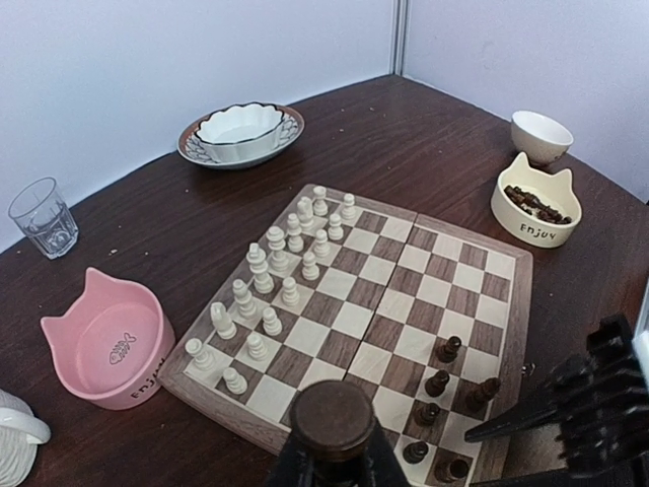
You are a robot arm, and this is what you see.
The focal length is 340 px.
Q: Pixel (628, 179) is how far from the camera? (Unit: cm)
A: 50.4 cm.
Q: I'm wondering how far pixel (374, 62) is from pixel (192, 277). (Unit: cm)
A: Around 71.3 cm, point to point.
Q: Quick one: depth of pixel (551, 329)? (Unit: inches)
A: 12.0 in, roughly.
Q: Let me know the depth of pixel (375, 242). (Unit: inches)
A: The camera is 13.9 in from pixel (375, 242).
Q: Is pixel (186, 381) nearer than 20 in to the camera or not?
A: yes
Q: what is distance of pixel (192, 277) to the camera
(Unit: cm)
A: About 35.5 cm.
